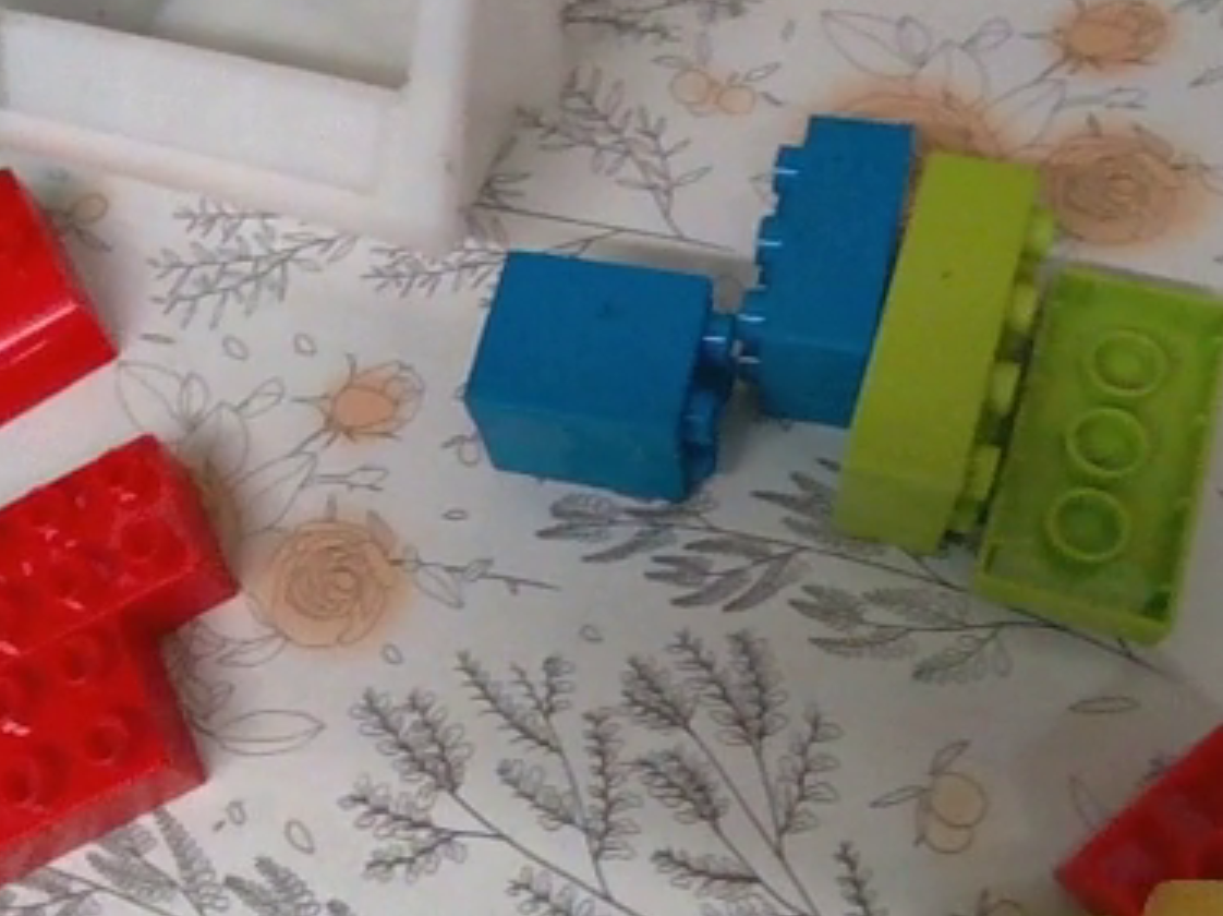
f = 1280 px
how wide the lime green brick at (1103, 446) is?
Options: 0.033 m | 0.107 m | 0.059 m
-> 0.033 m
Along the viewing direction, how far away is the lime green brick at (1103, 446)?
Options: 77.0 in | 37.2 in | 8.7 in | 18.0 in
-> 8.7 in
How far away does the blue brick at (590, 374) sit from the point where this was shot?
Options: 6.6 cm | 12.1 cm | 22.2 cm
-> 22.2 cm
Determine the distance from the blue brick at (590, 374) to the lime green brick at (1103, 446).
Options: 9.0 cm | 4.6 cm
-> 9.0 cm
